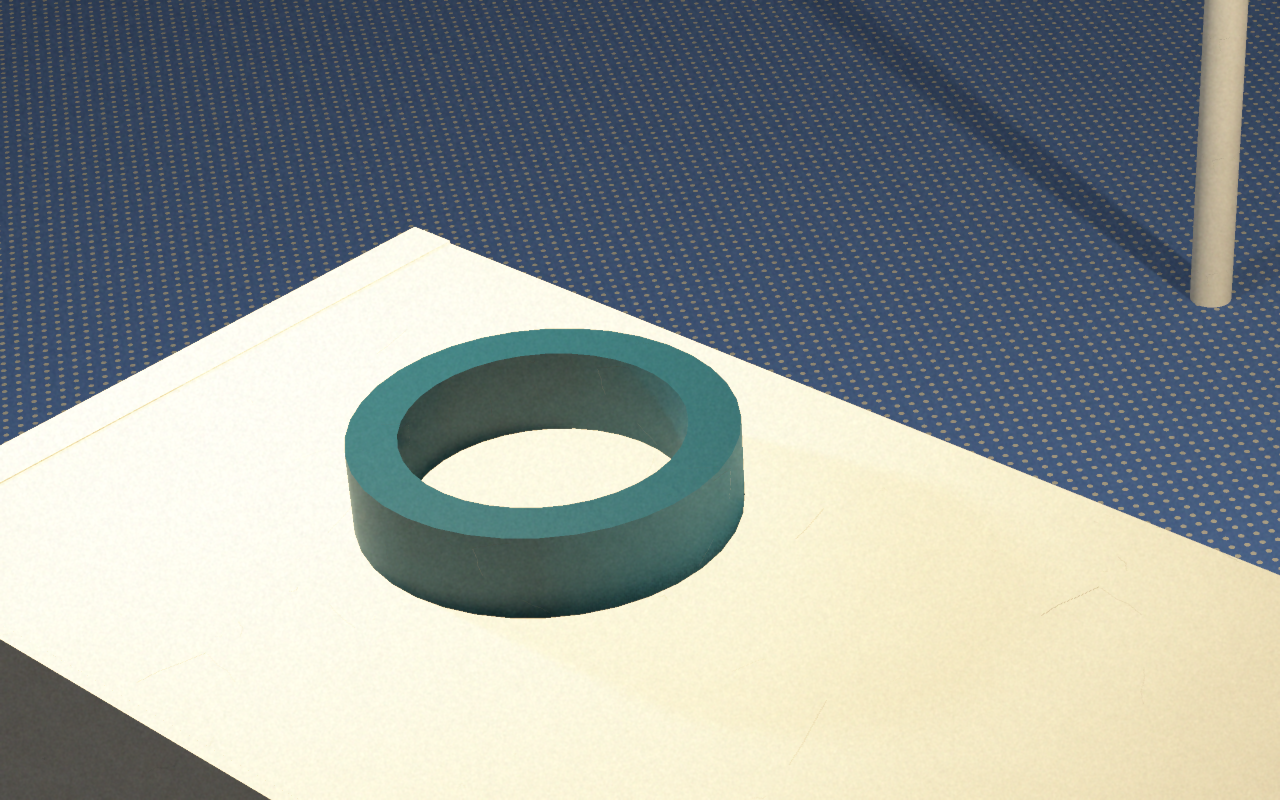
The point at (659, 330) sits 0.85 m from the camera.
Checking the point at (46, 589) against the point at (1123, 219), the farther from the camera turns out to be the point at (1123, 219).
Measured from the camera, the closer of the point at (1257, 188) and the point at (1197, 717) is the point at (1197, 717).
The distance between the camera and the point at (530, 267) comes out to 2.09 m.
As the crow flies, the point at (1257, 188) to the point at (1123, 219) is 0.11 m.
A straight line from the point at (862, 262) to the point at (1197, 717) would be 1.40 m long.
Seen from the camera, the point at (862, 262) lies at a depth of 2.07 m.
